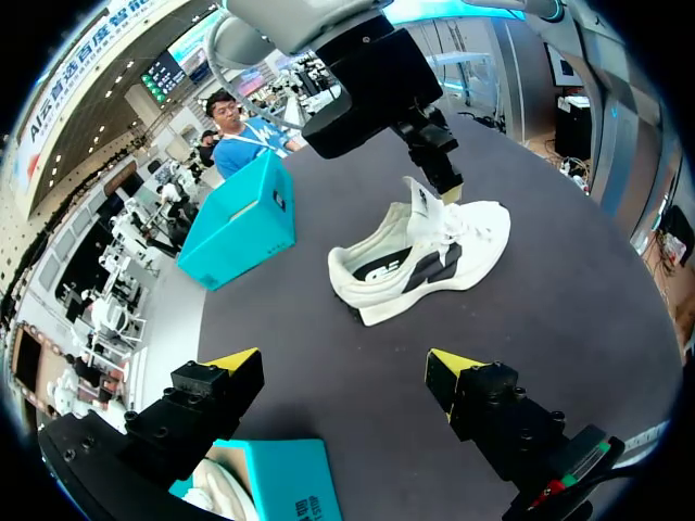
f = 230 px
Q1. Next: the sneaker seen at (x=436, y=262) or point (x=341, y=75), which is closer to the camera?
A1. point (x=341, y=75)

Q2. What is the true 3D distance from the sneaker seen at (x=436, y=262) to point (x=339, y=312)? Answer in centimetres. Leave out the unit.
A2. 17.9

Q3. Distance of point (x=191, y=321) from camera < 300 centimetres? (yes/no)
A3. yes

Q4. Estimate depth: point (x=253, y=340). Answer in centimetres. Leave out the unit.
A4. 41.3

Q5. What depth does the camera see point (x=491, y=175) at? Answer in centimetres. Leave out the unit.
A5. 39.5

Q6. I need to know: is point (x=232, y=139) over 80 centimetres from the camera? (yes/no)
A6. yes

